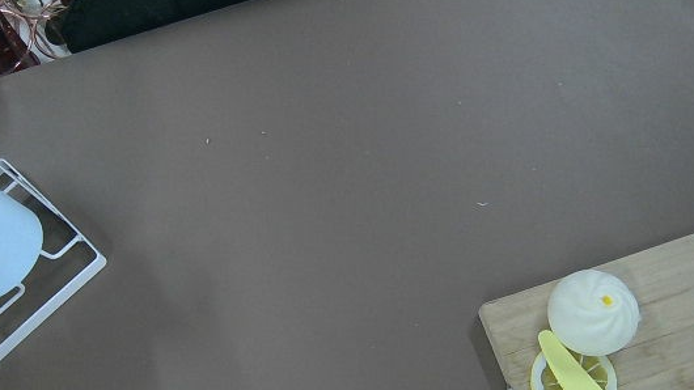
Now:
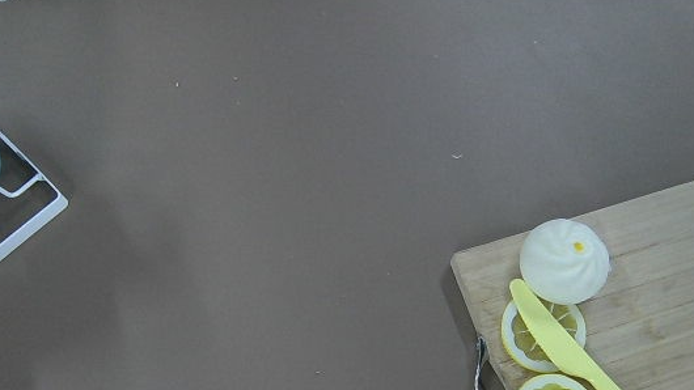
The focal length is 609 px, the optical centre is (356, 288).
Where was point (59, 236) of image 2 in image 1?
[99, 294]
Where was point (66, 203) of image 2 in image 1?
[104, 262]
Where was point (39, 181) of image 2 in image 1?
[80, 242]
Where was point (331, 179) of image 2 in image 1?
[359, 231]
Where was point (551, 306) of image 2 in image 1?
[581, 358]
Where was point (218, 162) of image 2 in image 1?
[248, 217]
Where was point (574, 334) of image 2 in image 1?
[604, 385]
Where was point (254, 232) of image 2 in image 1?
[285, 286]
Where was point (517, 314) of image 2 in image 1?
[547, 366]
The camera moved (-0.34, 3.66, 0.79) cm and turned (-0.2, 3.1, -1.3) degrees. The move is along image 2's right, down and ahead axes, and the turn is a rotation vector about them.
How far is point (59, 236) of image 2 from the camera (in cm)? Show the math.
Same point in image 1: (99, 294)
Lens distortion: small
Corrected for the turn = (99, 294) rotated by (0.2, -3.1, 1.3) degrees = (59, 286)
Parallax in y = 286 - 236 = 50 px
Pixels from centre = 286 - 288 = -2 px
Depth = (focal length × move down - pixels from centre × move ahead) / parallax = (609 × 3.66 - (-2) × 0.79) / 50 = (2228.94 - (-1.58)) / 50 = 2230.52 / 50 = 44.6 cm
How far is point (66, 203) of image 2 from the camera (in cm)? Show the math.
Same point in image 1: (104, 262)
Lens distortion: small
Corrected for the turn = (104, 262) rotated by (0.2, -3.1, 1.3) degrees = (65, 253)
Parallax in y = 253 - 203 = 50 px
Pixels from centre = 253 - 288 = -35 px
Depth = (focal length × move down - pixels from centre × move ahead) / parallax = (609 × 3.66 - (-35) × 0.79) / 50 = (2228.94 - (-27.65)) / 50 = 2256.59 / 50 = 45.1 cm
